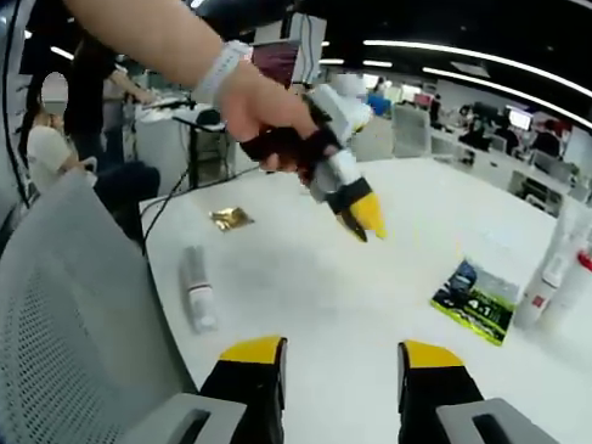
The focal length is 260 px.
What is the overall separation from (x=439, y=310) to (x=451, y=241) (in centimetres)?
20.6

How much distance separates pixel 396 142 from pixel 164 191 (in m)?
1.872

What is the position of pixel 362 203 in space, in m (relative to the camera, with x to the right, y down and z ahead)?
(0.065, -0.018, 0.243)

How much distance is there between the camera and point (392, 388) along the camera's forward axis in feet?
0.613

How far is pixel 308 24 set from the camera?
3712 millimetres

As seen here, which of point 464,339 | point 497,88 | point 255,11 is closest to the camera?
point 464,339

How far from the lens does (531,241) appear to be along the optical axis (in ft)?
1.460

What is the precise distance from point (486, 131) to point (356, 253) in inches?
98.89

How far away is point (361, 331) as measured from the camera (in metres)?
0.249

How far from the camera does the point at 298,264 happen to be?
13.56 inches

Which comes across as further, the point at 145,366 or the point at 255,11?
the point at 255,11

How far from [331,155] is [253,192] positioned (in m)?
0.334

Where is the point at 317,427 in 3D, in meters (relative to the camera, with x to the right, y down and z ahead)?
(0.011, 0.164, 0.157)

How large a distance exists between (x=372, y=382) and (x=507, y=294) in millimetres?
266

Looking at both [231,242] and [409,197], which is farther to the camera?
[409,197]

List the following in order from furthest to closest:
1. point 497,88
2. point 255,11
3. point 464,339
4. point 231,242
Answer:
point 497,88 → point 255,11 → point 231,242 → point 464,339

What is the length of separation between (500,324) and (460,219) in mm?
333

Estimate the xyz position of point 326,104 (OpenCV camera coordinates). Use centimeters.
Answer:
(2.8, -12.1, 24.2)

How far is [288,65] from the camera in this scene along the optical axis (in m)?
0.642

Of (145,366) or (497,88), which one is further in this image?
(497,88)

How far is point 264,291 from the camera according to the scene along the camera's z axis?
296 millimetres

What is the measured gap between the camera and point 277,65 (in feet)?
2.207

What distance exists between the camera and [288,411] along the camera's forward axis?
0.170 metres
